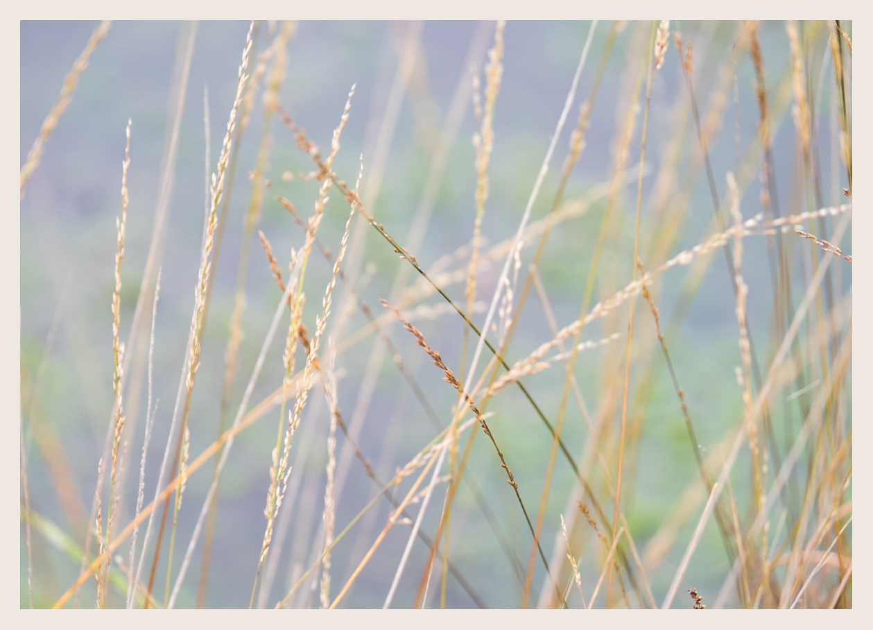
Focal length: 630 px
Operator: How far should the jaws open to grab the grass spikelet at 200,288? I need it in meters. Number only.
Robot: 0.005
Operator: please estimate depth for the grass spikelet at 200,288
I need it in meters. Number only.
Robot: 0.345
